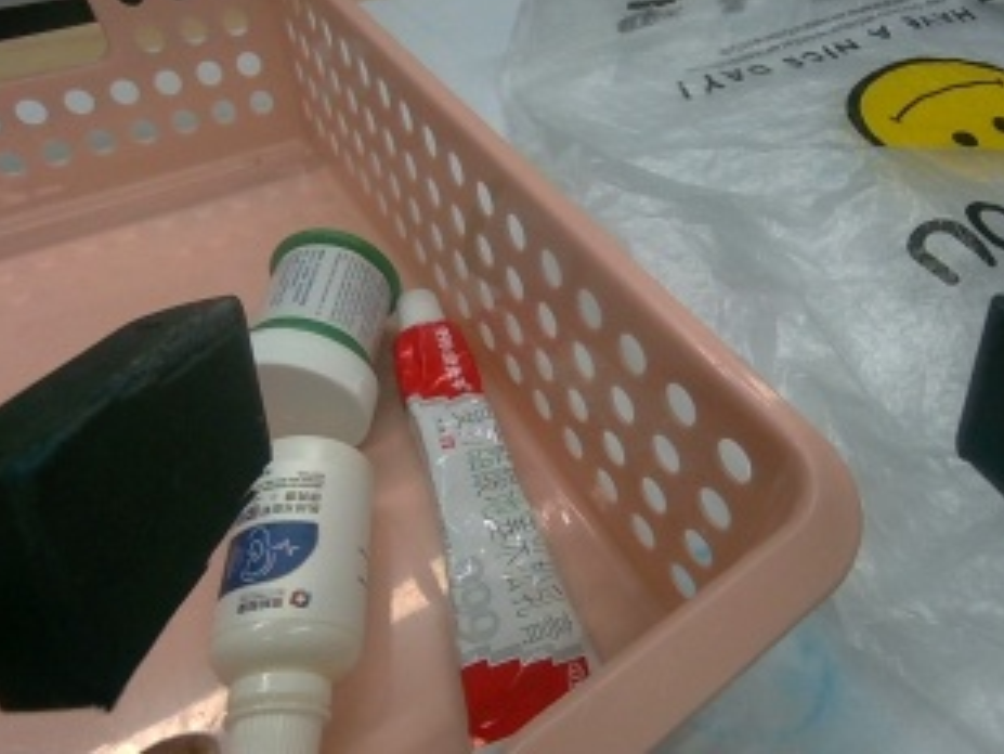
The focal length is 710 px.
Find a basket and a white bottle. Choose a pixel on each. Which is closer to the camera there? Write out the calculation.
Basket: pixel (105, 183), depth ≈ 27.0 cm
White bottle: pixel (294, 586), depth ≈ 14.7 cm
Comparison: 14.7 < 27.0
Closer to the camera: white bottle
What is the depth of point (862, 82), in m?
0.354
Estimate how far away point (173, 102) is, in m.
0.267
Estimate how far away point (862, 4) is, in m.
0.418
